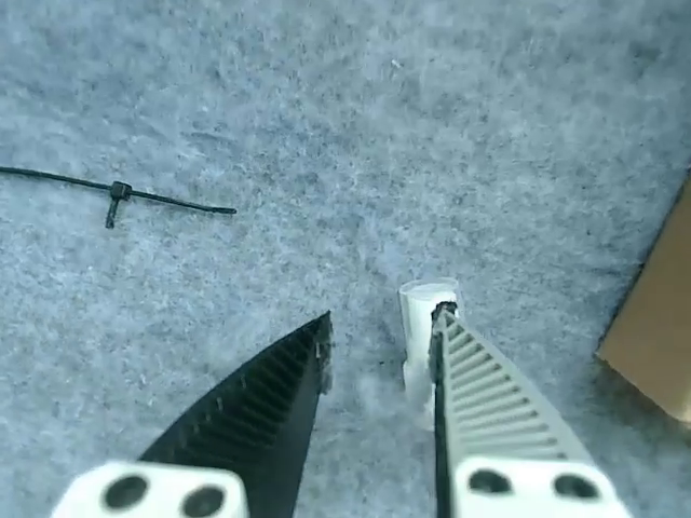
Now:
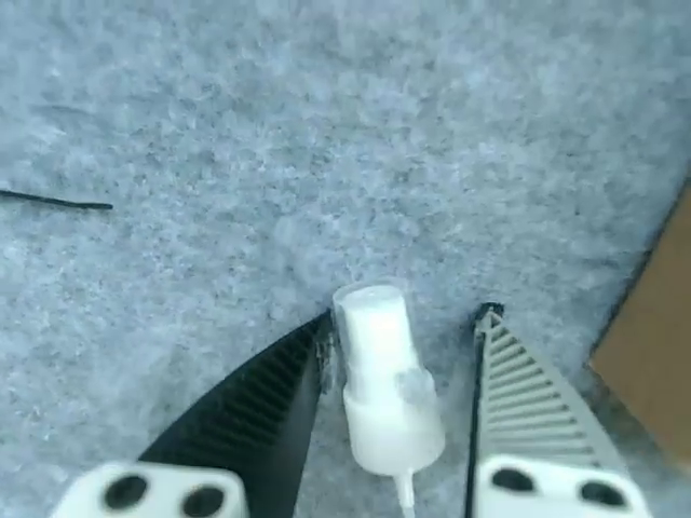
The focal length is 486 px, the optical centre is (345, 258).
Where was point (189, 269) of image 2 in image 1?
[286, 264]
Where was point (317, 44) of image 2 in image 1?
[403, 99]
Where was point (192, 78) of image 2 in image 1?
[307, 118]
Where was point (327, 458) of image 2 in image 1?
[383, 429]
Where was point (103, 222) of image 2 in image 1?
[223, 224]
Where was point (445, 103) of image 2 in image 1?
[493, 146]
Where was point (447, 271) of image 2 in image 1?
[487, 275]
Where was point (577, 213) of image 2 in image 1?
[588, 232]
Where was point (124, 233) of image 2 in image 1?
[239, 233]
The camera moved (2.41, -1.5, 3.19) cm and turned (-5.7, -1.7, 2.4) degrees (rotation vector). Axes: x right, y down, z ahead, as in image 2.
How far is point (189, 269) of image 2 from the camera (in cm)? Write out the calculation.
Same point in image 1: (286, 264)
Lens distortion: small
Without the rotation = (286, 264) rotated by (5.7, 1.7, -2.4) degrees = (300, 218)
Parallax in x = 300 - 189 = 111 px
Pixels from centre = 300 - 345 = -45 px
Depth = (focal length * move right - pixels from centre * move ahead) / parallax = (486 * 2.41 - (-45) * 3.19) / 111 = (1171.26 - (-143.55)) / 111 = 1314.81 / 111 = 11.8 cm
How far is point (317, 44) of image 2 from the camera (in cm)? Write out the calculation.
Same point in image 1: (403, 99)
Lens distortion: small
Without the rotation = (403, 99) rotated by (5.7, 1.7, -2.4) degrees = (412, 40)
Parallax in x = 412 - 317 = 95 px
Pixels from centre = 412 - 345 = 67 px
Depth = (focal length * move right - pixels from centre * move ahead) / parallax = (486 * 2.41 - 67 * 3.19) / 95 = (1171.26 - 213.73) / 95 = 957.53 / 95 = 10.1 cm
